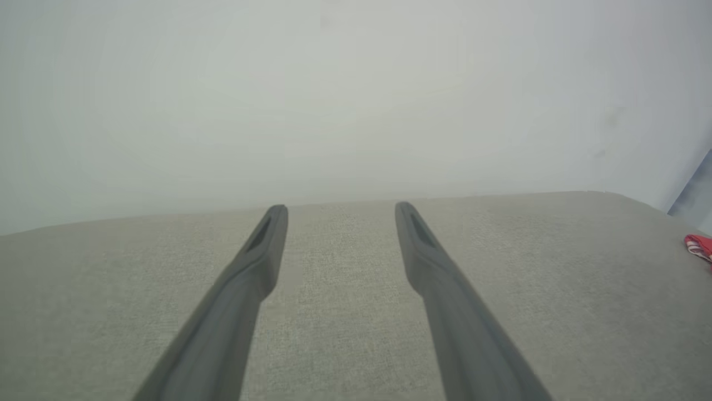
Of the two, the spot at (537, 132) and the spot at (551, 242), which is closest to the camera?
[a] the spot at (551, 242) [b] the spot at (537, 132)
a
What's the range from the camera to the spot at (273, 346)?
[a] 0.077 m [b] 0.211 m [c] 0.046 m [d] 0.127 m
b
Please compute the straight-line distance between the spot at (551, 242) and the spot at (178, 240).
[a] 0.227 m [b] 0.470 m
b
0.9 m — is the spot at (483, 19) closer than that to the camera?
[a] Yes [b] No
a
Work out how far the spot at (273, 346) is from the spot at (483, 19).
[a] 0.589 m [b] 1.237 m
a
